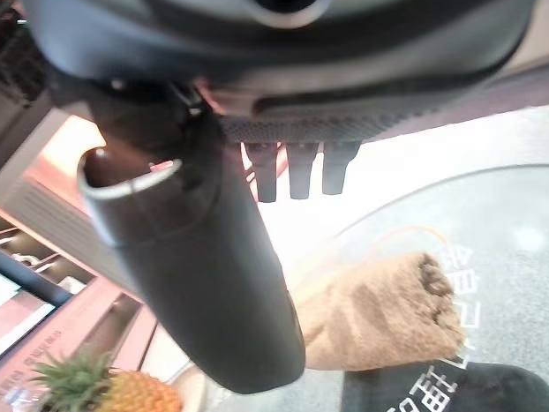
nearer the camera? point (324, 301) or point (211, 284)
Answer:
Point (211, 284) sits closer.
Which is the more faraway one, point (324, 334) or point (232, 166)?
Answer:
It's point (324, 334).
I want to know how far point (375, 395) is from the camera. A rough figure will do.
Answer:
I'd say 22 cm.
the depth at point (208, 166)? A rough figure will do.
Answer:
6 cm.
I need to know: is point (267, 297) over 5 cm from the camera? (Y/N)
Answer:
Y
